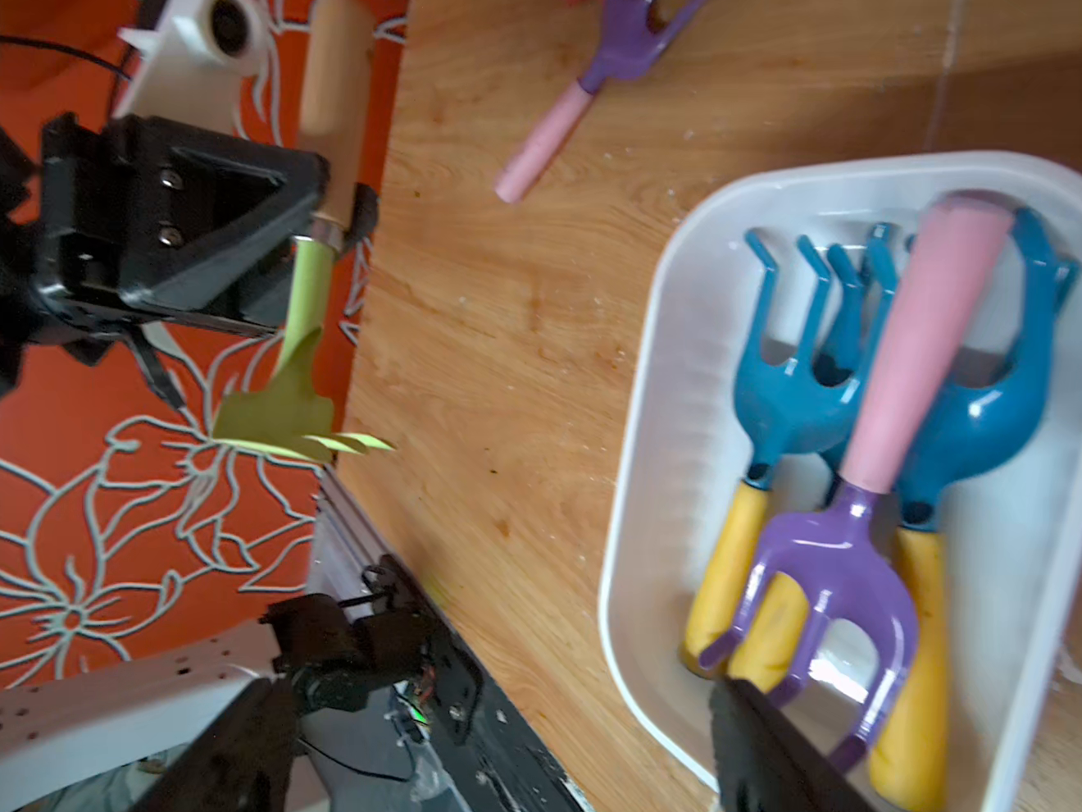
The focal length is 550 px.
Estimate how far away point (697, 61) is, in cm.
33.5
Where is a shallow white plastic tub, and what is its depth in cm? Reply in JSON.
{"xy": [1022, 515], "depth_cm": 21.2}
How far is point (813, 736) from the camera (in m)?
0.266
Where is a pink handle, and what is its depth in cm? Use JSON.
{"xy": [962, 231], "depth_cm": 18.7}
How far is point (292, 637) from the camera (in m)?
0.454
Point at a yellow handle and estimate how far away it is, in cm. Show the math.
Position in the image: (727, 569)
Endpoints: (690, 668), (759, 489)
Size in the image = sqrt((759 - 690)^2 + (668 - 489)^2) = 192 px
Physical size ≈ 9.7 cm
Distance from the camera = focal length * physical size / size in the image = 550 * 9.7 / 192 = 27.8 cm
